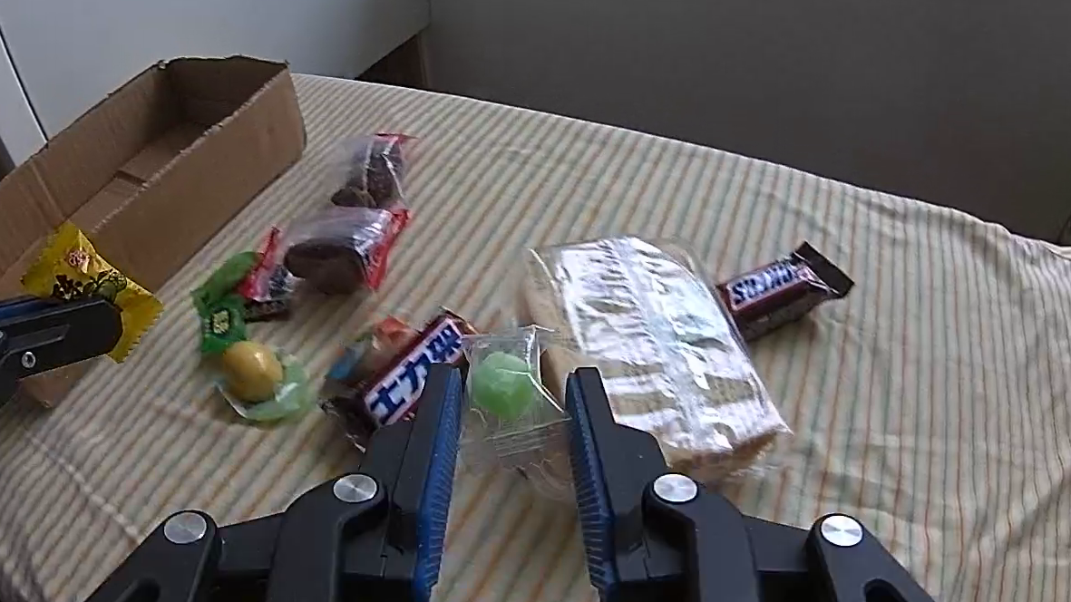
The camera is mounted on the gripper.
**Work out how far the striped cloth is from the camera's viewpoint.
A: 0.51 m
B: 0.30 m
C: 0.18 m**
C

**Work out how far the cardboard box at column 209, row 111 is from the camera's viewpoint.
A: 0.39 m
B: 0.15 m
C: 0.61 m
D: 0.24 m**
A

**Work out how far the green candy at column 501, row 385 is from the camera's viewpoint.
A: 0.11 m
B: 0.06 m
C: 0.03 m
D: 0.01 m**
A

